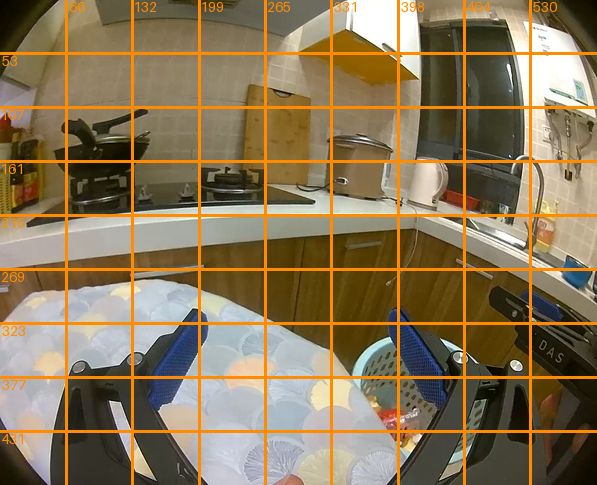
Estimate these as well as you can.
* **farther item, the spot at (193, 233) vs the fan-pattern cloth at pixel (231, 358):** the spot at (193, 233)
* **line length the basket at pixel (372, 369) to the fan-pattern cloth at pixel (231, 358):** 27 centimetres
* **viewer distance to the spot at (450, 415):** 4 centimetres
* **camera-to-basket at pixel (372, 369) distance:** 36 centimetres
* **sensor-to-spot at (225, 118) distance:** 81 centimetres
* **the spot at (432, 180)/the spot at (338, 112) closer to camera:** the spot at (432, 180)
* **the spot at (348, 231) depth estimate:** 56 centimetres
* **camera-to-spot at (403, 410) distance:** 39 centimetres
